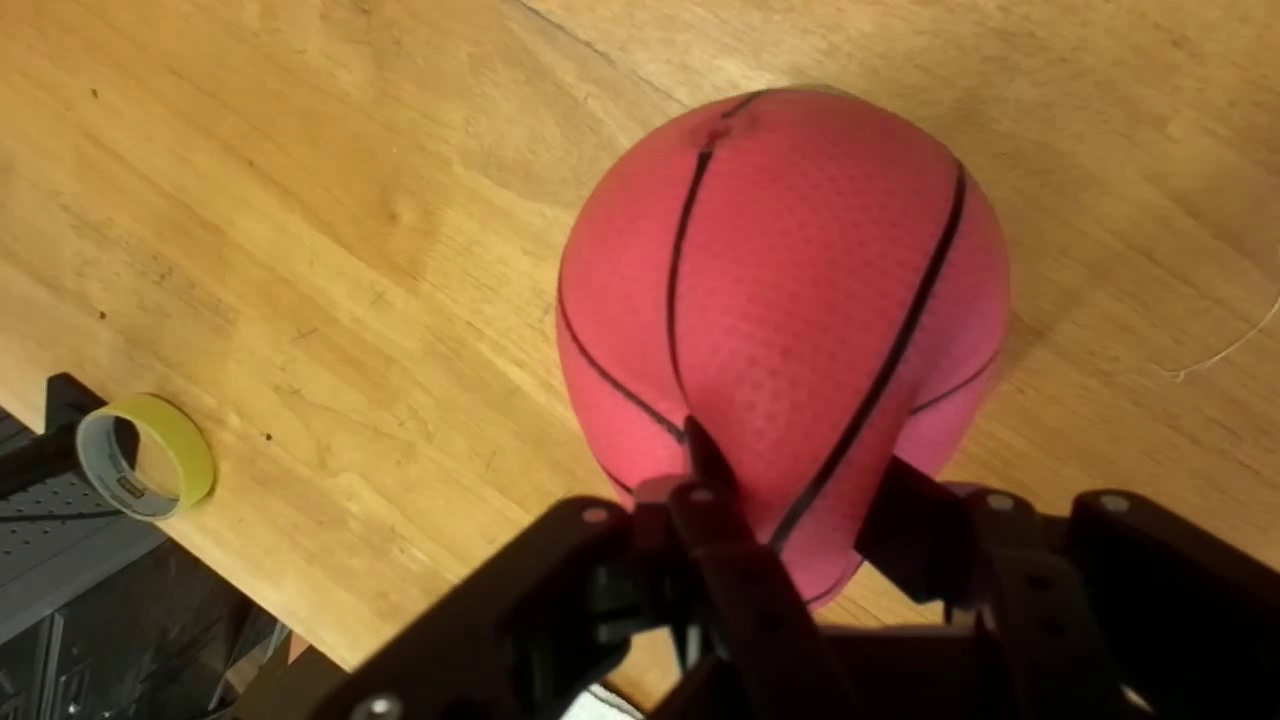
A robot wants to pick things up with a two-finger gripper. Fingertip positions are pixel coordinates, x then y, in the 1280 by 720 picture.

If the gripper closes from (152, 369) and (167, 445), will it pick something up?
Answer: Yes

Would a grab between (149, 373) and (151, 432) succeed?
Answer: Yes

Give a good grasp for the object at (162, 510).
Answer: [[118, 395], [194, 510]]

